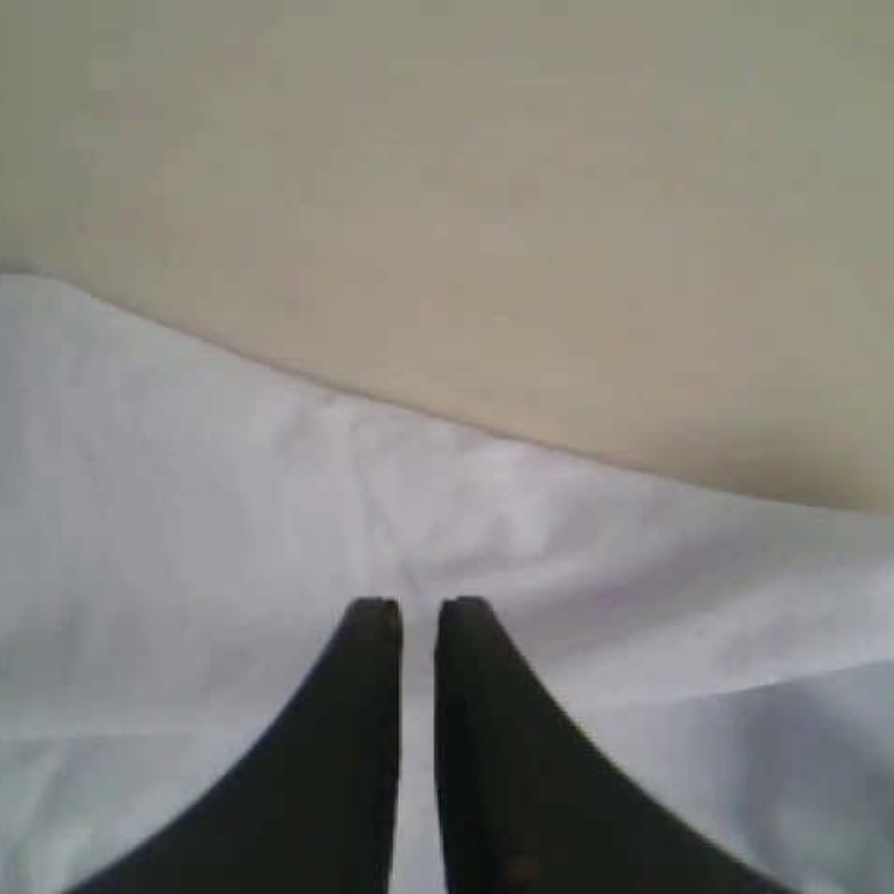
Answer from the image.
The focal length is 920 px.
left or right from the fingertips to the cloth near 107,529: left
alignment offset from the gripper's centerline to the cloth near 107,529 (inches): left: 3.6; down: 2.3
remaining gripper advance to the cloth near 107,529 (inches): 5.8
